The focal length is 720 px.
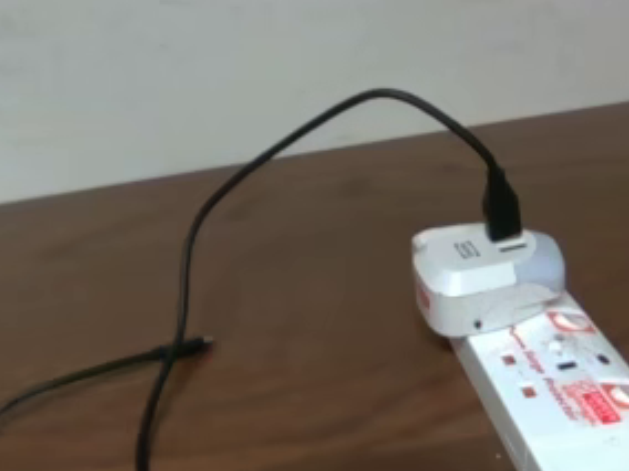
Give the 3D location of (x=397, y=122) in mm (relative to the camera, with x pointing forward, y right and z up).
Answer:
(615, 70, 95)

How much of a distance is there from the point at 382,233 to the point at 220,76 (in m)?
0.19

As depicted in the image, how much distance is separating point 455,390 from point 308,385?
2.85 inches

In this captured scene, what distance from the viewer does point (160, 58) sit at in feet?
1.83

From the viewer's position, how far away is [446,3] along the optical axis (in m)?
0.57

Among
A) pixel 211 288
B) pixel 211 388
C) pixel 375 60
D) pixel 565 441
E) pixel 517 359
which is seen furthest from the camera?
pixel 375 60

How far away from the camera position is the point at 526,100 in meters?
0.62

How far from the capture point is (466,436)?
321mm

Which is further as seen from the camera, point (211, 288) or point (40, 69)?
point (40, 69)

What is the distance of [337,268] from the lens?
0.46m

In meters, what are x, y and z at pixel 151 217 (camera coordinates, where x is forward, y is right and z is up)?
(0.546, -0.124, 0.013)

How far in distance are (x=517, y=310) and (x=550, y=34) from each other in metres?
0.34

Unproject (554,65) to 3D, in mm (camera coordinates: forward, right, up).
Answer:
(608, 200, 142)

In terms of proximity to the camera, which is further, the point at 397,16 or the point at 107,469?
the point at 397,16

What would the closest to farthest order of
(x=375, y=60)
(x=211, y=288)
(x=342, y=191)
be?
(x=211, y=288), (x=342, y=191), (x=375, y=60)

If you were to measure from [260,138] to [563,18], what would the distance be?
26.3 cm

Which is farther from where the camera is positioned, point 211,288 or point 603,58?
point 603,58

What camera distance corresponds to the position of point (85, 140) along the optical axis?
1.907 feet

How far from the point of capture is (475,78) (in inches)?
23.76

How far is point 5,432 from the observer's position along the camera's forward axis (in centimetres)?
35.7

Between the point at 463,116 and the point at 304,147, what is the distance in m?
0.14

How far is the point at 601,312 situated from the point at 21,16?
447 mm

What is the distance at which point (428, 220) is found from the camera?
49.6cm
